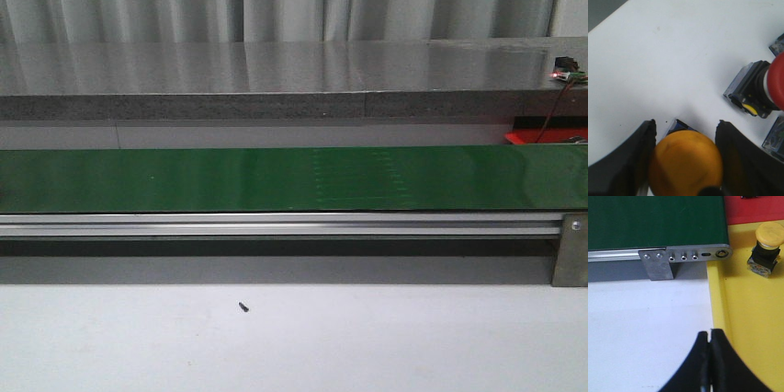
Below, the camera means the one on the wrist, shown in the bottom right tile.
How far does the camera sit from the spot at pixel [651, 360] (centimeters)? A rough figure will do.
About 31 cm.
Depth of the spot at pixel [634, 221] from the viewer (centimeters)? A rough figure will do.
About 32 cm.
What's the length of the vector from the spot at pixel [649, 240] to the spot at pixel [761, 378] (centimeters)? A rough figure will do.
About 21 cm.
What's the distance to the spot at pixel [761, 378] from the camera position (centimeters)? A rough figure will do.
About 28 cm.
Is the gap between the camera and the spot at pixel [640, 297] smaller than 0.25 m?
Nope.
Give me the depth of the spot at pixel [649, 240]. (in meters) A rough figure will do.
About 0.31 m.
